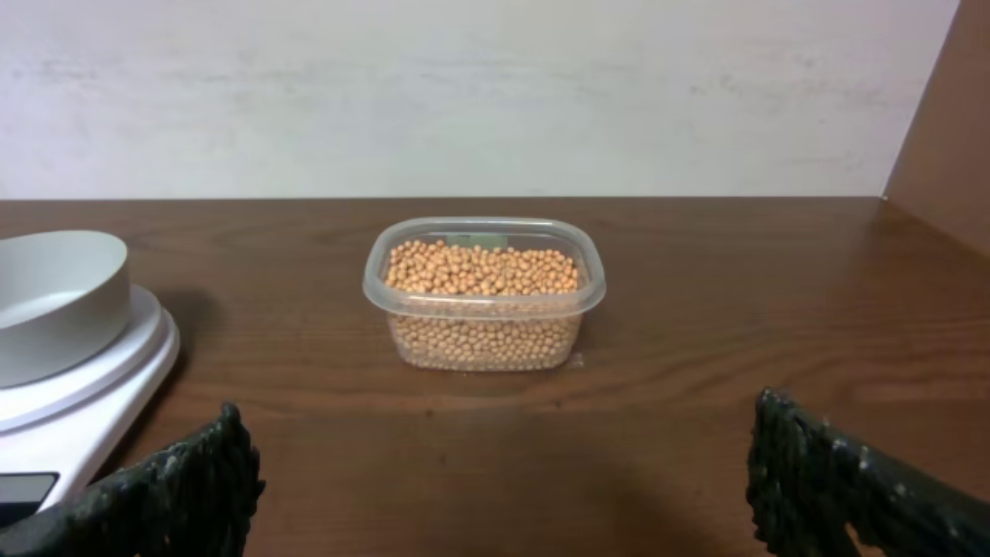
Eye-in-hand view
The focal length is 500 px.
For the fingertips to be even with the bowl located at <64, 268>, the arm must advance 223 mm.
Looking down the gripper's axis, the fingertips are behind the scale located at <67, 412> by 146 mm.
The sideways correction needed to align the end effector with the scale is 236 mm to the left.
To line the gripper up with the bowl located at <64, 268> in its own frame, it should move 280 mm to the left and 59 mm down.
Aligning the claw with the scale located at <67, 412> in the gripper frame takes 236 mm to the left and 112 mm down.
